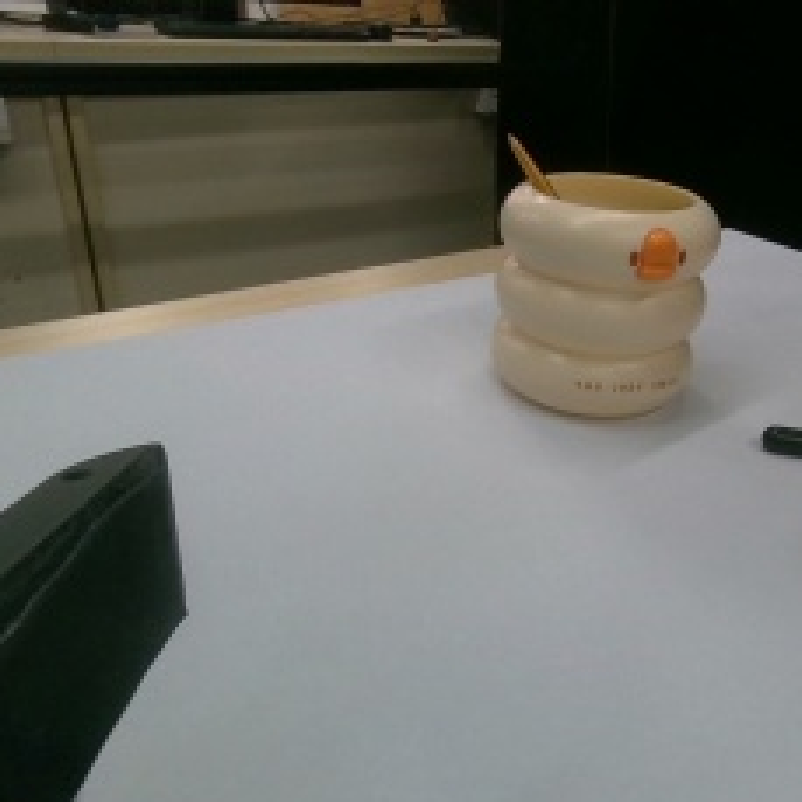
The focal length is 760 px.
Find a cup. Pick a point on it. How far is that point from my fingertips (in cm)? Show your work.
Where the fingertips would meet: at (526, 471), depth ≈ 11.4 cm
Cup: at (607, 246), depth ≈ 32.3 cm
Forward = object depth − fingertip depth = 32.3 − 11.4 = 20.9 cm
Right of the fingertips ≈ 5.2 cm
Down from the fingertips ≈ -8.2 cm
Straight-line distance = √(forward² + right² + down²) = √(20.9² + 5.2² + (-8.2)²) = 23.0 cm
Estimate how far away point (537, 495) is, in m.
0.310
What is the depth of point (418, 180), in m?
1.807
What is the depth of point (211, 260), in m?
1.587
